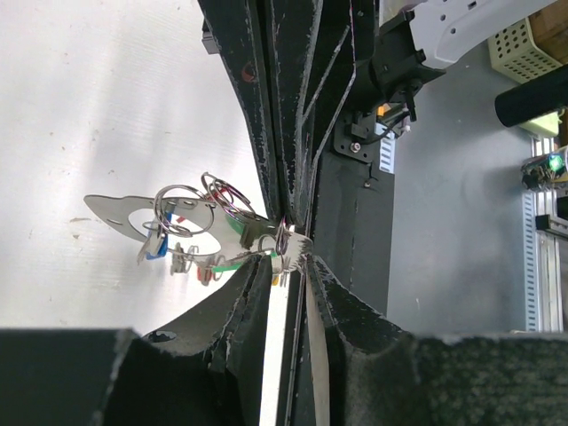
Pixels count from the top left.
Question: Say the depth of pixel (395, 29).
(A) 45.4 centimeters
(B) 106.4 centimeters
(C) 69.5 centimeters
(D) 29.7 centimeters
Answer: (A) 45.4 centimeters

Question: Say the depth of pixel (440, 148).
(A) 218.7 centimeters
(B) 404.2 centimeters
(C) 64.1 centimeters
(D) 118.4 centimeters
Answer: (C) 64.1 centimeters

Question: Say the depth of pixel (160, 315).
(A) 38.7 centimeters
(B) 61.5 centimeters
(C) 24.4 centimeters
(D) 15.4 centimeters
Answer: (A) 38.7 centimeters

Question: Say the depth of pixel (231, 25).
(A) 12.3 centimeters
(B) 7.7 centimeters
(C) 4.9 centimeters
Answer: (A) 12.3 centimeters

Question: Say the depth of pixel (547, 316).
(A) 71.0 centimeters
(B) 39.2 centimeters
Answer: (A) 71.0 centimeters

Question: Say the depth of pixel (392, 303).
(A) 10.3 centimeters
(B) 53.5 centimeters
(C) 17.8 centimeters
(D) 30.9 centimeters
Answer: (B) 53.5 centimeters

